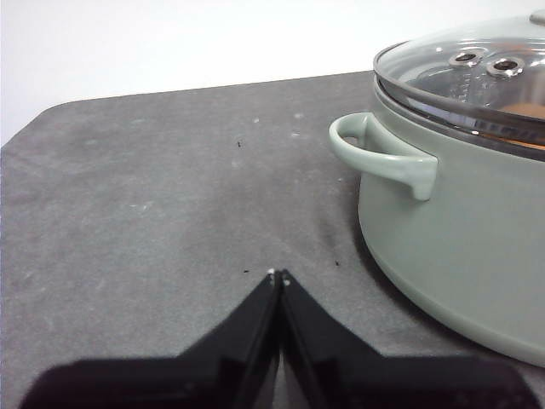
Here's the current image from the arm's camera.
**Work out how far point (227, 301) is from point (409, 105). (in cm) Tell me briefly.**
The straight-line distance between point (227, 301) and point (409, 105) is 17.8cm.

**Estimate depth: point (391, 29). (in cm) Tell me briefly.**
The distance from the camera to point (391, 29) is 71.4cm.

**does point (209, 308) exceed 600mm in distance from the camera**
No

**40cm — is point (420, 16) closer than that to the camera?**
No

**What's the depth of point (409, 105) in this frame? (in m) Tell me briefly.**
The camera is separated from point (409, 105) by 0.202m.

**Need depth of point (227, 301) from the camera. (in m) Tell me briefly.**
From where the picture was taken, point (227, 301) is about 0.279m away.

